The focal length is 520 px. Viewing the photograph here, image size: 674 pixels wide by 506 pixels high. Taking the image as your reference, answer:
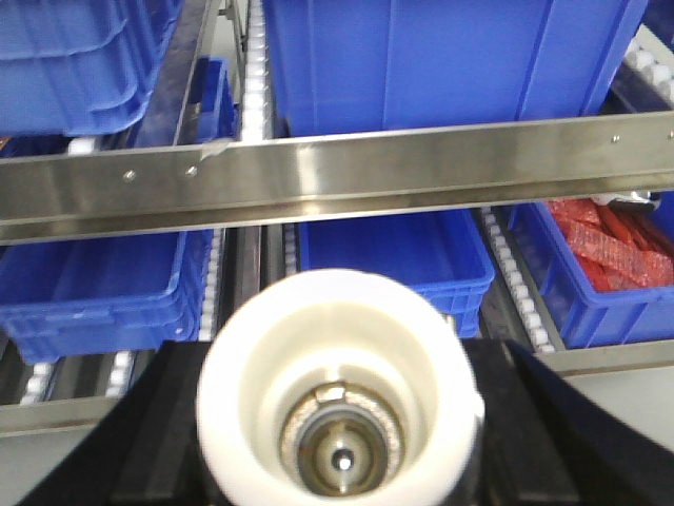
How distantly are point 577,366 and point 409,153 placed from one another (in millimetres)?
698

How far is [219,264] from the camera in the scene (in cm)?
108.7

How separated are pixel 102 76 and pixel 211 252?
63.9cm

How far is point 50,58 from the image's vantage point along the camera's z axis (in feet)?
1.501

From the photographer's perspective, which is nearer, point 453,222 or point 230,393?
point 230,393

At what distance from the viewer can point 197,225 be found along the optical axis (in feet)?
1.777

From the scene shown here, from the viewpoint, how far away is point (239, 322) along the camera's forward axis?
0.315 feet

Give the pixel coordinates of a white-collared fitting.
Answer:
[342,349]

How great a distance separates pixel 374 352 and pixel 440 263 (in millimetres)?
981

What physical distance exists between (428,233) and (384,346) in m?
1.025

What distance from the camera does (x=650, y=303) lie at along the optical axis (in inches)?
35.32

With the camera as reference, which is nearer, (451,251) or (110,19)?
(110,19)

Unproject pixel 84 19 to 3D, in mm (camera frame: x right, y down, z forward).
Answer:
(-209, -180, 437)

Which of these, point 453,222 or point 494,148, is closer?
point 494,148

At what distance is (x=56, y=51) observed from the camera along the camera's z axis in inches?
17.75

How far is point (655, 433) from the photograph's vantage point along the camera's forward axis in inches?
45.33

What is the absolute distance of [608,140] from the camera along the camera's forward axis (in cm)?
51.4

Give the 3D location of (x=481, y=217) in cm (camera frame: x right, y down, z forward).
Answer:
(33.3, -4.1, 119.5)
